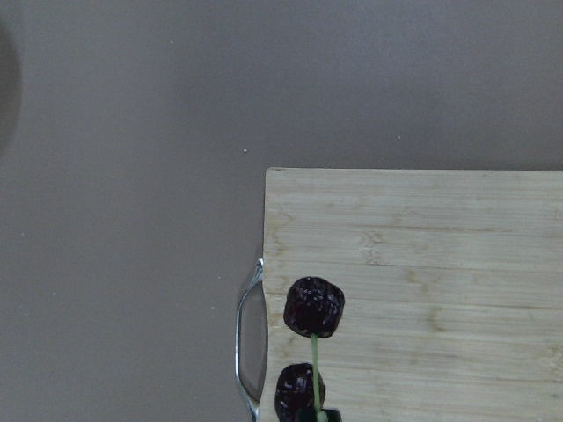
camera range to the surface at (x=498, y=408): 10.1 in
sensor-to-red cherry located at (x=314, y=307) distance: 6.8 in
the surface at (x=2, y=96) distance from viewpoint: 13.0 in
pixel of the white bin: white bin not found
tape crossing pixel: no tape crossing in view
